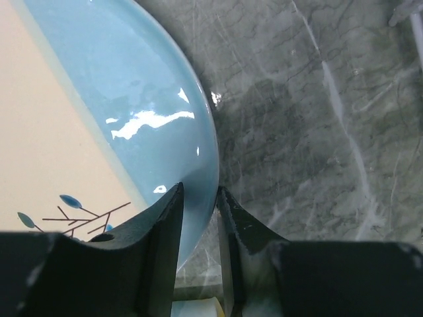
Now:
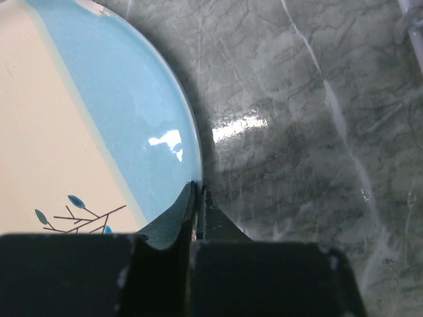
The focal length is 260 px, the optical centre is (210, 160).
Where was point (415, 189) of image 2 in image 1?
[400, 161]
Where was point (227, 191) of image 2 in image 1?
[227, 176]
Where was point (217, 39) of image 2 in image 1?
[214, 16]
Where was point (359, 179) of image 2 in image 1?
[353, 156]
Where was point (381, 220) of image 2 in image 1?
[370, 192]
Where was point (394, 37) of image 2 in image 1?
[389, 19]
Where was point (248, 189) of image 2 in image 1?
[249, 172]
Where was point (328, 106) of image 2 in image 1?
[326, 87]
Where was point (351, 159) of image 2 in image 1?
[346, 137]
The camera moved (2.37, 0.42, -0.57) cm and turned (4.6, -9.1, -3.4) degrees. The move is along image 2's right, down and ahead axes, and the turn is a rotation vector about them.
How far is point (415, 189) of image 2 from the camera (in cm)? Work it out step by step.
Same point in image 1: (400, 161)
Lens distortion: small
With the camera's turn undone = (400, 161) rotated by (-4.6, 9.1, 3.4) degrees = (473, 198)
Shift in x = 473 - 415 = 58 px
Pixels from centre = 473 - 210 = 263 px
Depth = (focal length * move right - pixels from centre * move ahead) / shift = (260 * 2.37 - 263 * (-0.57)) / 58 = (616.2 - (-149.91)) / 58 = 766.11 / 58 = 13.2 cm
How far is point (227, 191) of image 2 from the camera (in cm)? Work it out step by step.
Same point in image 1: (227, 176)
Lens distortion: small
With the camera's turn undone = (227, 176) rotated by (-4.6, 9.1, 3.4) degrees = (268, 200)
Shift in x = 268 - 227 = 41 px
Pixels from centre = 268 - 210 = 58 px
Depth = (focal length * move right - pixels from centre * move ahead) / shift = (260 * 2.37 - 58 * (-0.57)) / 41 = (616.2 - (-33.06)) / 41 = 649.26 / 41 = 15.8 cm
